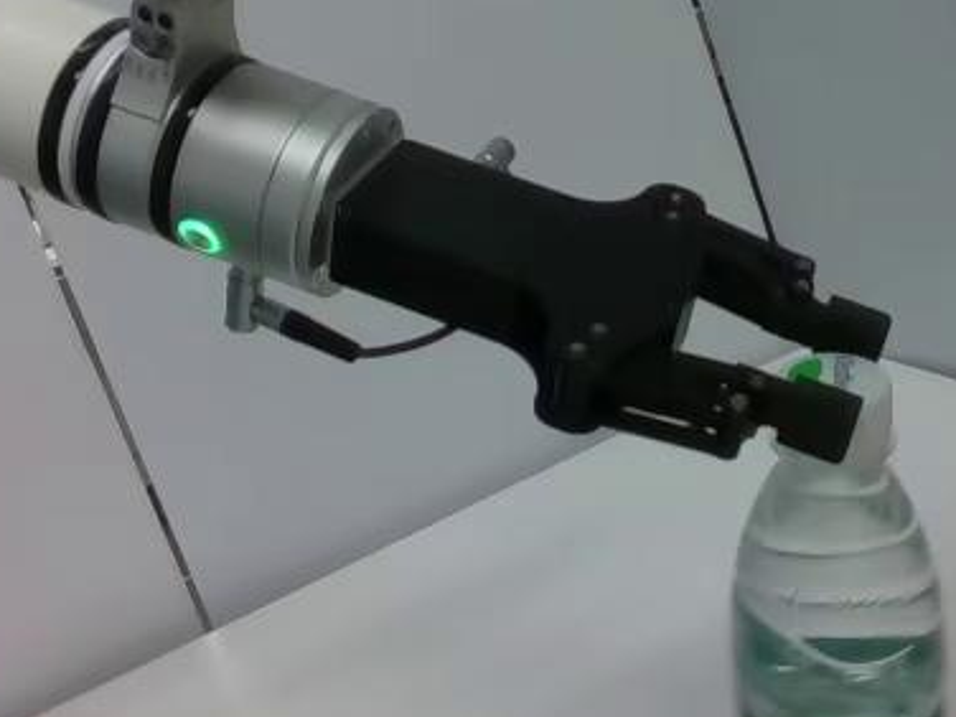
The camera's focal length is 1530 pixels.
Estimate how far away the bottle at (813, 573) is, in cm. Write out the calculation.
Physical span ≈ 5.6 cm
Edge pixels: (736, 573), (934, 573)
Span in pixels = 934 - 736 = 198 px
Distance = focal length × physical span / span in pixels = 1530 × 5.6 / 198 = 43.3 cm
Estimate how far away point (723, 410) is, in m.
0.40
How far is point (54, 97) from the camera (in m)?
0.41
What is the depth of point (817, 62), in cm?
87.1
